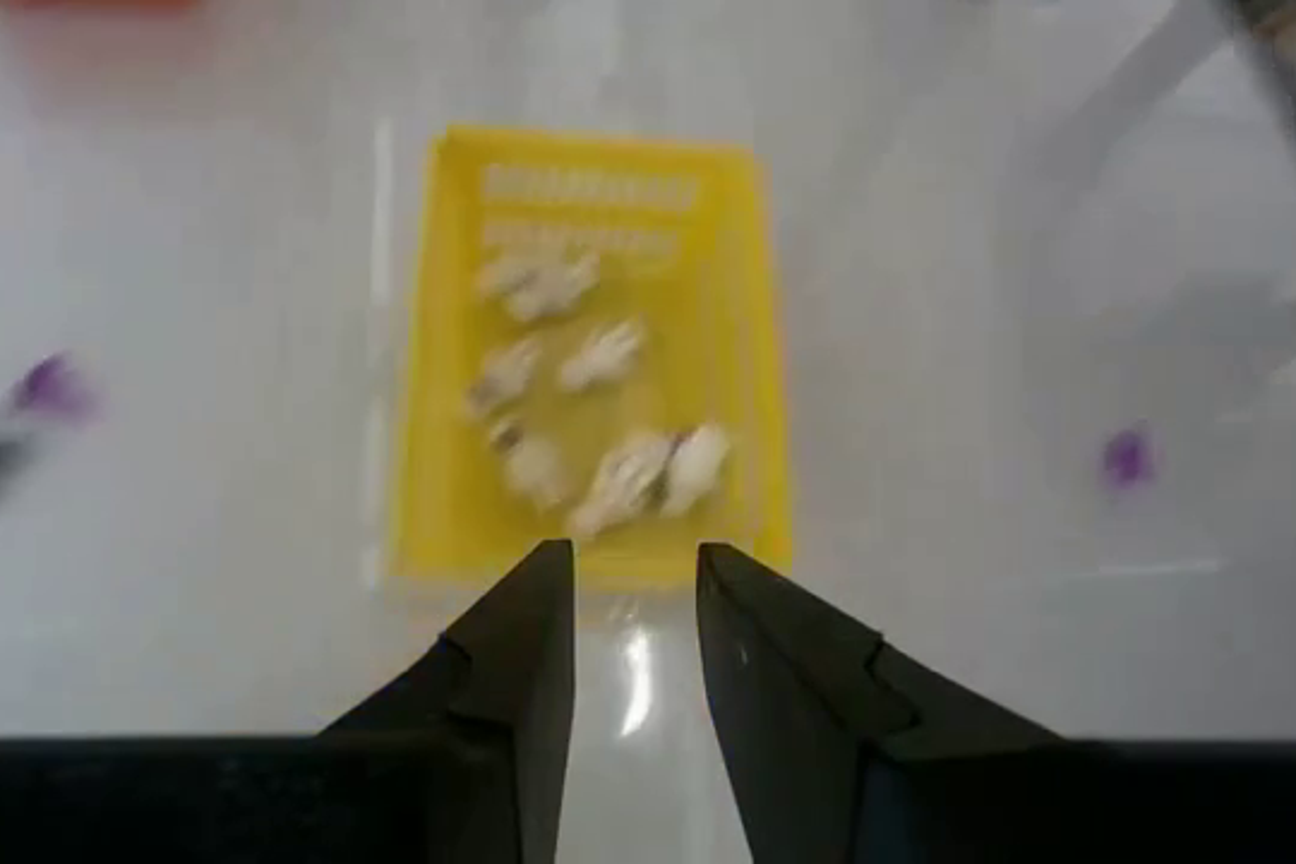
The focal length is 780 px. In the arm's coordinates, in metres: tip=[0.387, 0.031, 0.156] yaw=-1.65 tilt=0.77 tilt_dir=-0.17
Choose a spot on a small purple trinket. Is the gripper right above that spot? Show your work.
Small purple trinket: at (1129, 454)
Spot straight below the gripper: (562, 690)
Error right in the image ≈ 0.224 m
Error up in the image ≈ 0.090 m
Image right, in the arm's axes = (cos(yaw), sin(yaw)) = (cos(-1.65), sin(-1.65)) = (-0.079, -0.997)
Image up, in the arm's axes = (-sin(yaw), cos(yaw)) = (0.997, -0.079)
Move = error right × image right + error up × image up = 0.224 × (-0.079, -0.997) + 0.090 × (0.997, -0.079) = (0.072, -0.230) m
New position = tip + move = (0.387, 0.031) + (0.072, -0.230) = (0.459, -0.199) m
Length of the move = √(0.072² + (-0.230)²) = 0.241 m
Lined up (within 0.02 m)? 0.241 ≥ 0.02, so no
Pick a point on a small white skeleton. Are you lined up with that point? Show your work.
Small white skeleton: at (601, 363)
Spot straight below the gripper: (562, 690)
Error right in the image ≈ 0.012 m
Error up in the image ≈ 0.111 m
Image right, in the arm's axes = (cos(yaw), sin(yaw)) = (cos(-1.65), sin(-1.65)) = (-0.079, -0.997)
Image up, in the arm's axes = (-sin(yaw), cos(yaw)) = (0.997, -0.079)
Move = error right × image right + error up × image up = 0.012 × (-0.079, -0.997) + 0.111 × (0.997, -0.079) = (0.110, -0.021) m
New position = tip + move = (0.387, 0.031) + (0.110, -0.021) = (0.497, 0.010) m
Length of the move = √(0.110² + (-0.021)²) = 0.112 m
Lined up (within 0.02 m)? 0.112 ≥ 0.02, so no
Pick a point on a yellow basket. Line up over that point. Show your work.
Yellow basket: at (649, 202)
Spot straight below the gripper: (562, 690)
Error right in the image ≈ 0.028 m
Error up in the image ≈ 0.165 m
Image right, in the arm's axes = (cos(yaw), sin(yaw)) = (cos(-1.65), sin(-1.65)) = (-0.079, -0.997)
Image up, in the arm's axes = (-sin(yaw), cos(yaw)) = (0.997, -0.079)
Move = error right × image right + error up × image up = 0.028 × (-0.079, -0.997) + 0.165 × (0.997, -0.079) = (0.162, -0.041) m
New position = tip + move = (0.387, 0.031) + (0.162, -0.041) = (0.549, -0.010) m
Length of the move = √(0.162² + (-0.041)²) = 0.167 m
Lined up before moving (within 0.02 m)? 0.167 ≥ 0.02, so no
